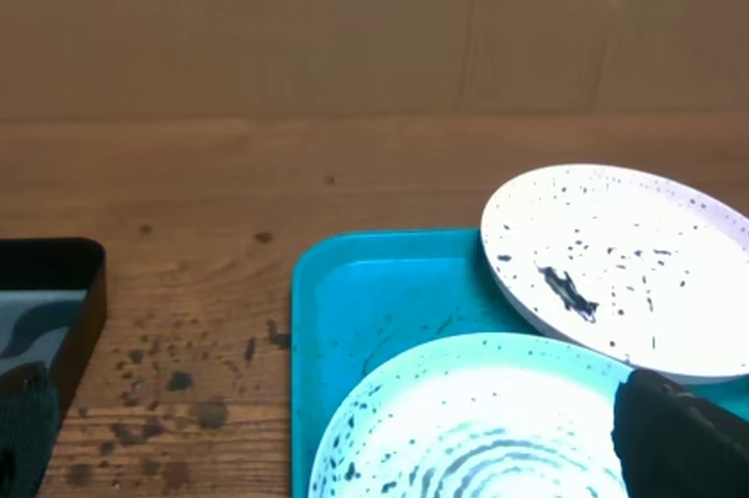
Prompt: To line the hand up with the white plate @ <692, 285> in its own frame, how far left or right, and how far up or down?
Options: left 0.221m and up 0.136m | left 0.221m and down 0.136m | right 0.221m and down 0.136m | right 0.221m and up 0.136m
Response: right 0.221m and down 0.136m

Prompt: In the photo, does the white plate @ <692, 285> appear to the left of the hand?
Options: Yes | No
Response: No

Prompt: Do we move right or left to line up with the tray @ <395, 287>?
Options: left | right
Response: right

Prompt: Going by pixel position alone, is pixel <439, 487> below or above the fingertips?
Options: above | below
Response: below

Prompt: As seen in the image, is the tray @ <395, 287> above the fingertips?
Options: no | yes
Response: yes

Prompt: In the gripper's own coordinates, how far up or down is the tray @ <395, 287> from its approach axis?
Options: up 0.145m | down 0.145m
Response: down 0.145m

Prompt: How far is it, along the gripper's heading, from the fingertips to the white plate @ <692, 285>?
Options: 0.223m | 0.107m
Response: 0.223m

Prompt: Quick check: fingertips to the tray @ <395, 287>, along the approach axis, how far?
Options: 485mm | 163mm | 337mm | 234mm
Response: 234mm

